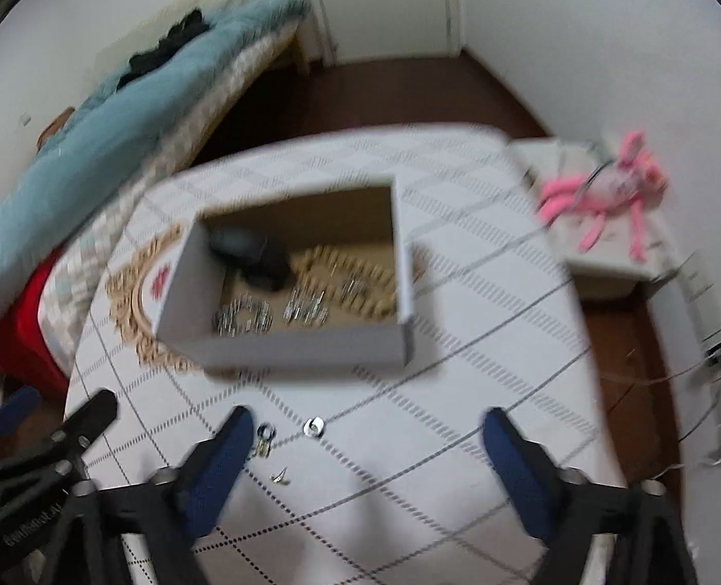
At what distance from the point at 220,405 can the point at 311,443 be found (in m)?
0.086

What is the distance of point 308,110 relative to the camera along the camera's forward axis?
4.599 feet

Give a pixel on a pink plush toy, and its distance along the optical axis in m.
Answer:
(607, 191), 0.533 m

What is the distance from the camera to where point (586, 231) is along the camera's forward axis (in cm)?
56.2

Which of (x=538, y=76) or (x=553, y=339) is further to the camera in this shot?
(x=538, y=76)

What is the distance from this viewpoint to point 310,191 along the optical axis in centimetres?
23.7

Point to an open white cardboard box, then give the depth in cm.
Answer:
[288, 343], 19.0 cm

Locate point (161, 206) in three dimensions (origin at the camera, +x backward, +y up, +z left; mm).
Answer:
(-404, 140, 303)

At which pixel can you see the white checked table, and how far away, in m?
(422, 489), 0.177 m

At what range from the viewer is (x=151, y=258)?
0.344 meters

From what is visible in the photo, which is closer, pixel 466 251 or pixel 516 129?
pixel 466 251

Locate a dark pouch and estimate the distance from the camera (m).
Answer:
(255, 255), 0.243 m

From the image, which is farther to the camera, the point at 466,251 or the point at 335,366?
the point at 466,251

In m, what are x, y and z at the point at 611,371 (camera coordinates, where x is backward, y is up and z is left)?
(-0.563, -0.172, -0.601)

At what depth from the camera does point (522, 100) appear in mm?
1106

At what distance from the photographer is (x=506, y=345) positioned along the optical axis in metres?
0.220

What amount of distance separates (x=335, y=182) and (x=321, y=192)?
0.389 ft

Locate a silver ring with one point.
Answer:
(314, 426)

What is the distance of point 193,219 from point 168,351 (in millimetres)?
129

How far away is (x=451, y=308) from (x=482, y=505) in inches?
5.92

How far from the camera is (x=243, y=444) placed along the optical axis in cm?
9.3

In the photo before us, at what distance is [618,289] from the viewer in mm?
559
